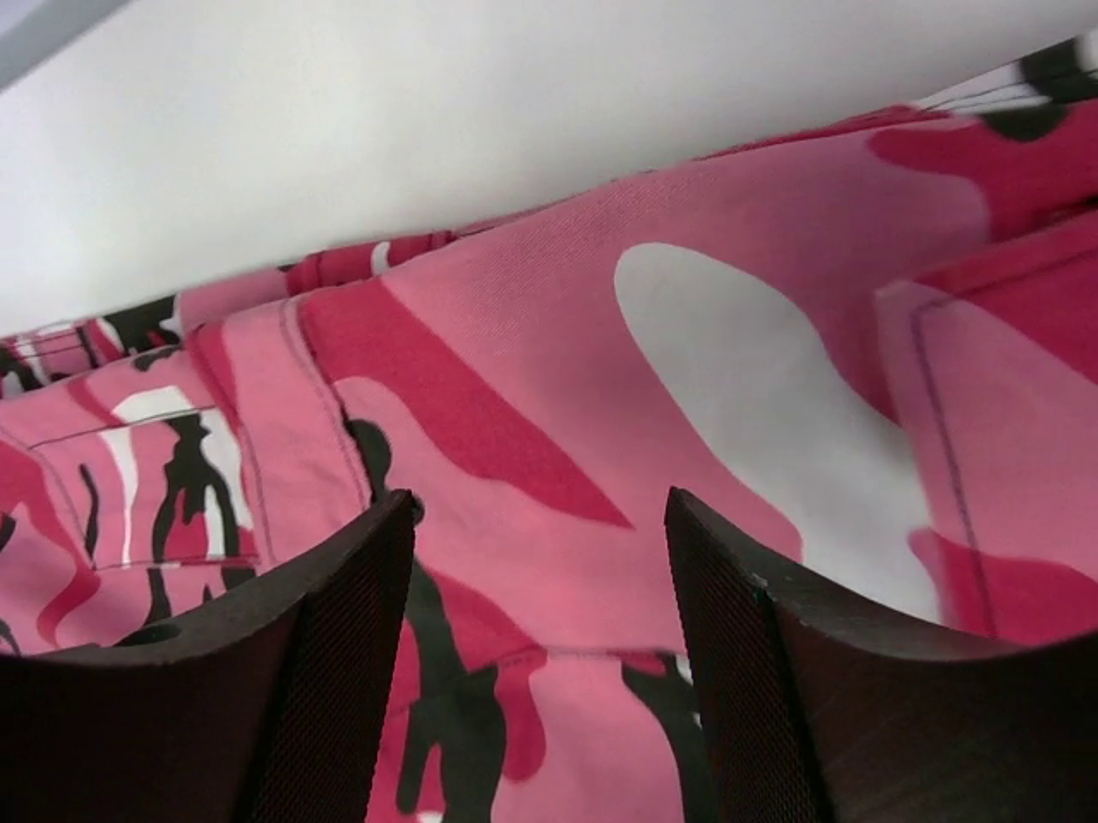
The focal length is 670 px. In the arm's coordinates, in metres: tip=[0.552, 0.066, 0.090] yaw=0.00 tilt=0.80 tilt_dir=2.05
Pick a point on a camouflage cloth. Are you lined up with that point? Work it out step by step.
Camouflage cloth: pixel (687, 395)
Spot straight below the gripper: (605, 462)
Offset right in the image: about 0.023 m
Offset up in the image: about 0.021 m
Image right, in the arm's axes = (cos(yaw), sin(yaw)) = (cos(0.00), sin(0.00)) = (1.000, 0.000)
Image up, in the arm's axes = (-sin(yaw), cos(yaw)) = (0.000, 1.000)
Move = offset right * image right + offset up * image up = 0.023 * (1.000, 0.000) + 0.021 * (0.000, 1.000) = (0.023, 0.021) m
Target = tip + move = (0.552, 0.066) + (0.023, 0.021) = (0.575, 0.087) m
Length of the move = sqrt(0.023^2 + 0.021^2) = 0.031 m
Lined up (within 0.02 m)? 0.031 >= 0.02, so no
